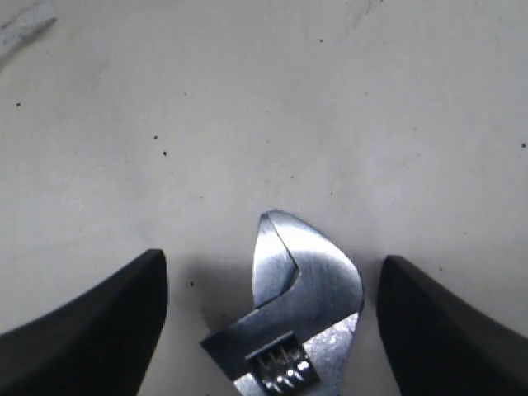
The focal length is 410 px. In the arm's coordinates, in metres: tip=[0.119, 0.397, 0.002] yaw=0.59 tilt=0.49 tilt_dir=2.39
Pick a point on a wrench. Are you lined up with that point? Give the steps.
Wrench: pixel (307, 309)
Spot straight below the gripper: (268, 295)
Error right in the image ≈ 0.012 m
Error up in the image ≈ -0.003 m
Image right, in the arm's axes = (cos(yaw), sin(yaw)) = (cos(0.59), sin(0.59)) = (0.831, 0.556)
Image up, in the arm's axes = (-sin(yaw), cos(yaw)) = (-0.556, 0.831)
Move = error right × image right + error up × image up = 0.012 × (0.831, 0.556) + (-0.003) × (-0.556, 0.831) = (0.012, 0.004) m
Goal = tip + move = (0.119, 0.397) + (0.012, 0.004) = (0.131, 0.401) m
Distance to move = √(0.012² + 0.004²) = 0.013 m
Lined up (within 0.02 m)? 0.013 < 0.02, so yes
